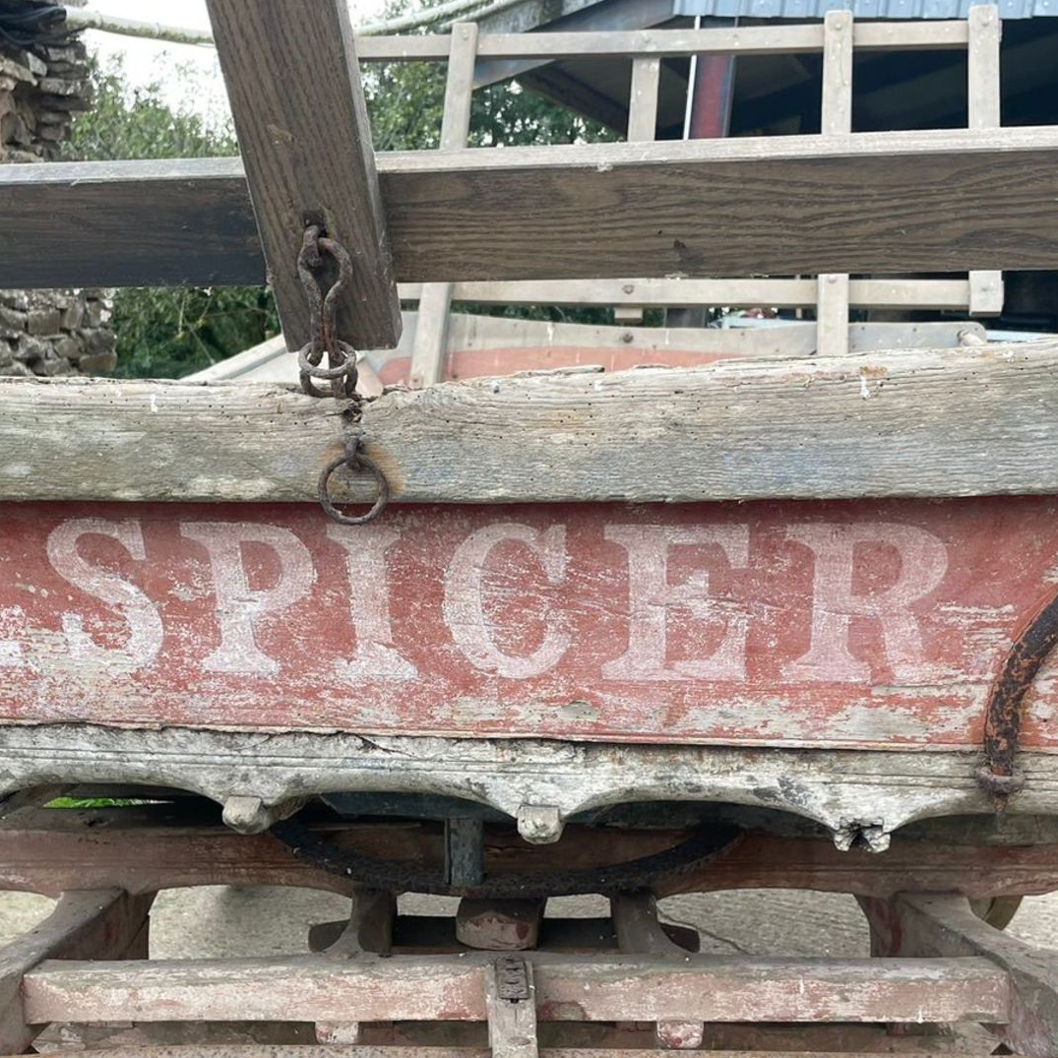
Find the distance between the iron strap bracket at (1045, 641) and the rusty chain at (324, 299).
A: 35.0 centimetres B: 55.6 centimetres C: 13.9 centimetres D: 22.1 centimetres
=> B
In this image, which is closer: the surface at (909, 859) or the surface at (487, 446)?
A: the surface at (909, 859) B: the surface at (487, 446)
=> B
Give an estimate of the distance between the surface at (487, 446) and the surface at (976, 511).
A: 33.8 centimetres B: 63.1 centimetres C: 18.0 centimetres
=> A
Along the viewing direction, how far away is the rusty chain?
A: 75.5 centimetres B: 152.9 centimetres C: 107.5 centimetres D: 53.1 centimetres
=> C
